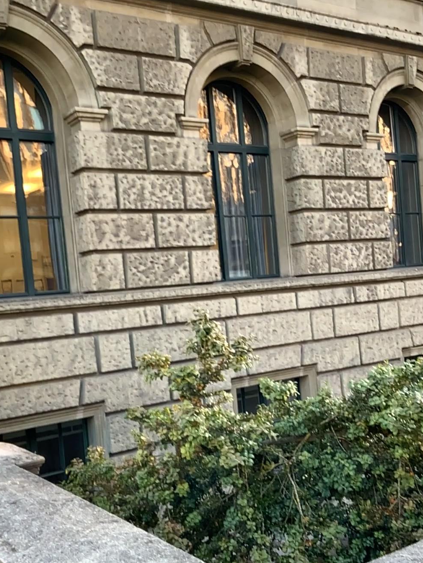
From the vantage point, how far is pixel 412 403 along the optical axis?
256 centimetres

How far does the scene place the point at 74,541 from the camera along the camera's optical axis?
1682 mm

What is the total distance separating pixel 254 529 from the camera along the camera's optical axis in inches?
112

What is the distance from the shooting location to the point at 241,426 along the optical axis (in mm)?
2744

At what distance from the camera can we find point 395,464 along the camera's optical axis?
9.31 feet

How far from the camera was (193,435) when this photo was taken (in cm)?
263

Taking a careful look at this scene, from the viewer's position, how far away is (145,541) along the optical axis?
5.43 ft

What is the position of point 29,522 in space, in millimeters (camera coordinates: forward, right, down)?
(1860, -500, 664)

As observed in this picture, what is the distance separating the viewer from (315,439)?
3.32m

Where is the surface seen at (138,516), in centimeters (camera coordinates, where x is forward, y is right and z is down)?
(302, -32, 105)

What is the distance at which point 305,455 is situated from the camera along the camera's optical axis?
305 centimetres
